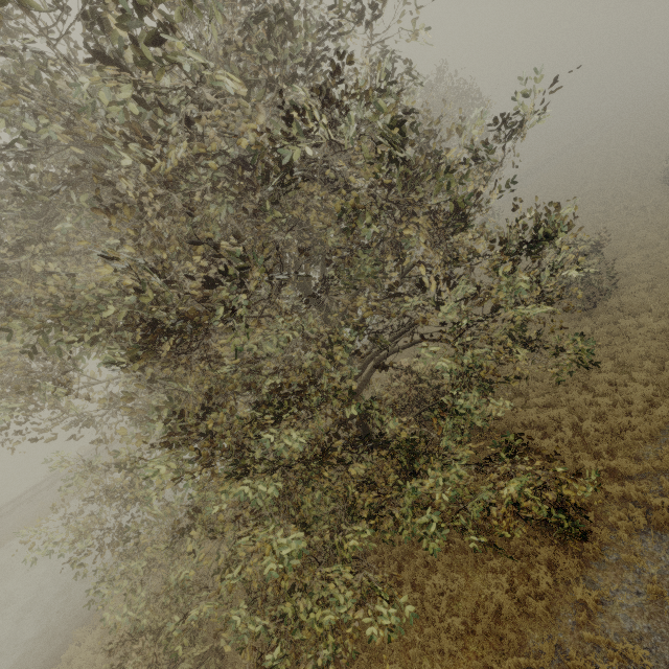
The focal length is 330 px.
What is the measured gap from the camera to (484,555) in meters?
9.56

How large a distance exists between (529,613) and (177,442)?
943cm

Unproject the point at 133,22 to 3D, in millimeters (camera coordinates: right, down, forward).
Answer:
(-1719, -2665, 2857)

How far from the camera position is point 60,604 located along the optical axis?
611 inches

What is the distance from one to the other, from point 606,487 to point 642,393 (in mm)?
4291

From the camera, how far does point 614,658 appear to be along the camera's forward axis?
7.06 m

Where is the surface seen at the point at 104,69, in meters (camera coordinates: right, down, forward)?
(-2.20, -2.53, 3.19)

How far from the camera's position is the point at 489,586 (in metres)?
9.20

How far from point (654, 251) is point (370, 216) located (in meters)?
22.3

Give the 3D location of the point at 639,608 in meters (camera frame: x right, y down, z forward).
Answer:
(6.89, 6.20, 7.56)

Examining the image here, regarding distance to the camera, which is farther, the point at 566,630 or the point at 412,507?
the point at 566,630

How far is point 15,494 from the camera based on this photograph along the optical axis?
1127 inches

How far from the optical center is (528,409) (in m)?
13.2

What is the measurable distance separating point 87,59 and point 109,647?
12370mm

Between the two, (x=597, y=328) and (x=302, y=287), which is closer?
(x=302, y=287)

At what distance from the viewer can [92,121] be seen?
4.59m

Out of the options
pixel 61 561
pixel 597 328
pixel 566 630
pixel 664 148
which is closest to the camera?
pixel 566 630

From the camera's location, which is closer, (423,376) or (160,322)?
(160,322)

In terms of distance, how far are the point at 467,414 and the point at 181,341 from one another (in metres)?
7.13

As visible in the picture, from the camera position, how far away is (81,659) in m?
12.0

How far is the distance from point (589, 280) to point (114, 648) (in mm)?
23896

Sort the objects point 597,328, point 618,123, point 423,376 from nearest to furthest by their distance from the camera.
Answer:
1. point 423,376
2. point 597,328
3. point 618,123
